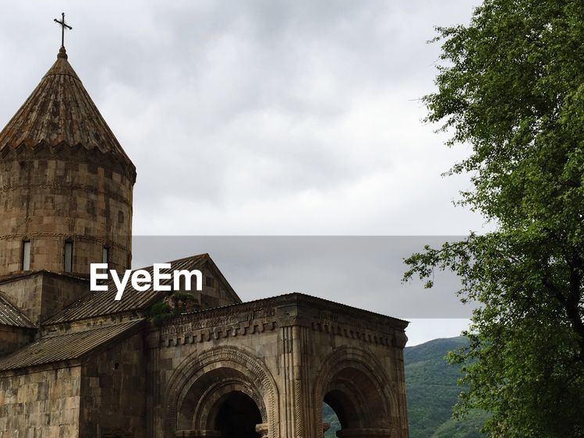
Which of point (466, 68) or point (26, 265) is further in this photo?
point (26, 265)

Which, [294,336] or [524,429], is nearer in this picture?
[524,429]

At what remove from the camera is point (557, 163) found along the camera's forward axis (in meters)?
11.7

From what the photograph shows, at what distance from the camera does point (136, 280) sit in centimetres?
2492

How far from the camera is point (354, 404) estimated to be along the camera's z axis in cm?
2187

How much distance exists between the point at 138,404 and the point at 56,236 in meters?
7.98

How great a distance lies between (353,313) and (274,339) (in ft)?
9.25

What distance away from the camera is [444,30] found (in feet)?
46.6

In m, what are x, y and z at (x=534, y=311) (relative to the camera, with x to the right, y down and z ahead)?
(3.40, 1.32, 11.37)

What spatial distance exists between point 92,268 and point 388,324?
1029 cm

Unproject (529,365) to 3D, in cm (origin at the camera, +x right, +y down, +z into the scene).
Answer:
(317, 198, 1078)

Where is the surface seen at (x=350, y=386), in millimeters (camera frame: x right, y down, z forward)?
(1629, 4709, 21881)

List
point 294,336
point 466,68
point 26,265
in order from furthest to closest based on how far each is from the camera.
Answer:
point 26,265, point 294,336, point 466,68

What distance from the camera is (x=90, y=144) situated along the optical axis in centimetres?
2770

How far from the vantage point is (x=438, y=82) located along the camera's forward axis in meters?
13.9

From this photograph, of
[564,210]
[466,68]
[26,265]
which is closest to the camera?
[564,210]

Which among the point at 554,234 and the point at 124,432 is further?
the point at 124,432

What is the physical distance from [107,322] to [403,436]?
9.36 meters

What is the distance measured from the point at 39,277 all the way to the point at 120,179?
201 inches

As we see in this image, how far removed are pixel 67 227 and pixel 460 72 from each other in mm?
16998

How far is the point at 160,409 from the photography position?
69.6ft

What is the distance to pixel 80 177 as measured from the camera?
27.3m

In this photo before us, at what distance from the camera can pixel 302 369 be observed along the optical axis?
19.0 meters
